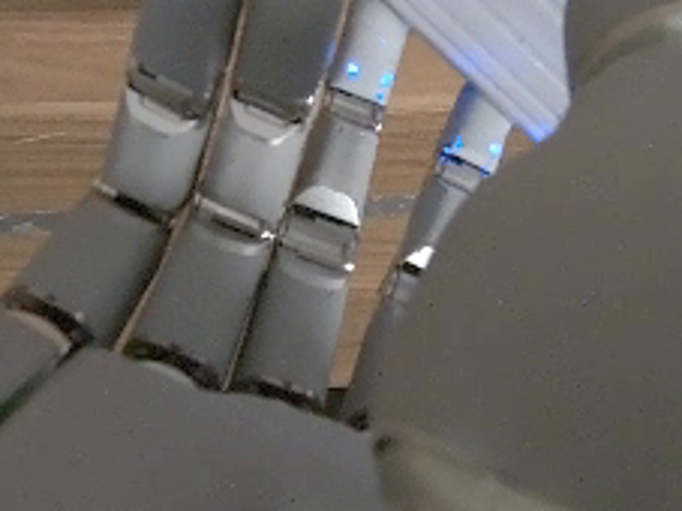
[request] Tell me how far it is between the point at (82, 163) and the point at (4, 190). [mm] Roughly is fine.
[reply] 53 millimetres
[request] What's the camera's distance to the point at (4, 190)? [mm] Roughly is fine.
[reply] 369 millimetres
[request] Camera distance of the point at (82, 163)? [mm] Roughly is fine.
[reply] 353 millimetres
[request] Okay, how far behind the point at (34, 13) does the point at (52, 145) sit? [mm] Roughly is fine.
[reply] 65 millimetres
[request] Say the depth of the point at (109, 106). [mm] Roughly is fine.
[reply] 322 millimetres
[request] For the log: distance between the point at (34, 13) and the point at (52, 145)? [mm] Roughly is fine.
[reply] 79 millimetres
